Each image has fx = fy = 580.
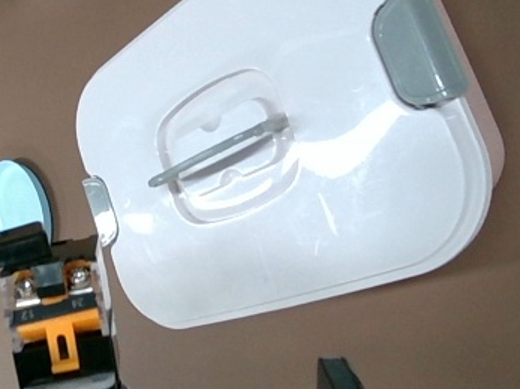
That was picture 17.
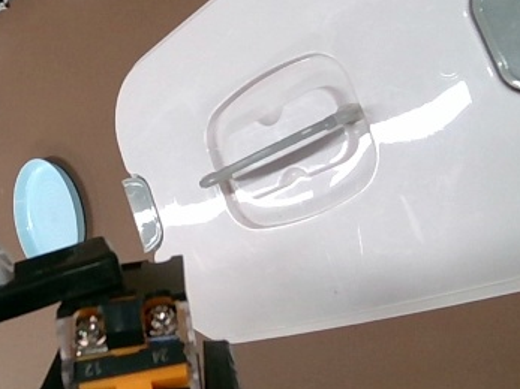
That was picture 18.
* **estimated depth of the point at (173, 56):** 42.8 cm
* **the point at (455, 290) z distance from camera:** 32.5 cm
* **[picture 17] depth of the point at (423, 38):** 32.1 cm
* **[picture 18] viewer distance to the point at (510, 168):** 29.5 cm
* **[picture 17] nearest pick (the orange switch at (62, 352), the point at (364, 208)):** the orange switch at (62, 352)
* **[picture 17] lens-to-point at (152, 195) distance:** 46.8 cm
